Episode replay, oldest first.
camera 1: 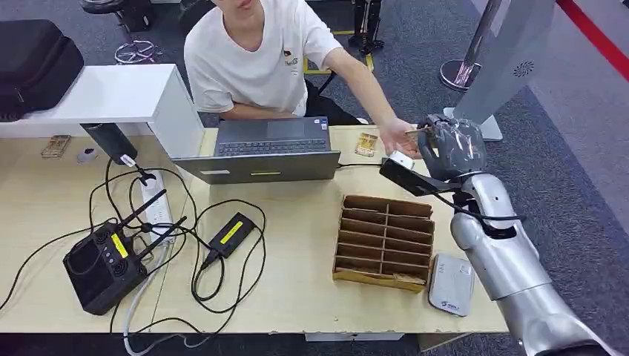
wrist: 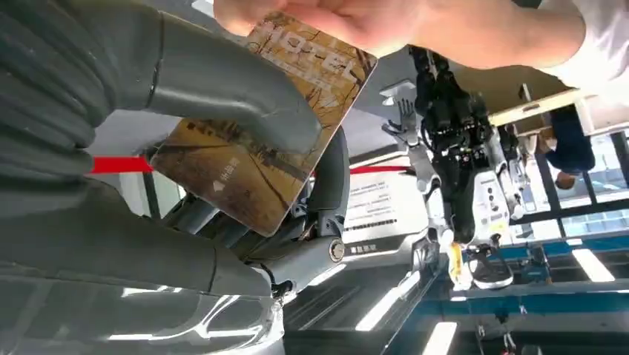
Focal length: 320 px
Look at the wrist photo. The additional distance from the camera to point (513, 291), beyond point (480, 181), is 1.9 m.
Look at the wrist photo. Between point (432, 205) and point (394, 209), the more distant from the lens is point (394, 209).
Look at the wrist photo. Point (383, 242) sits 7.7 m from the camera.
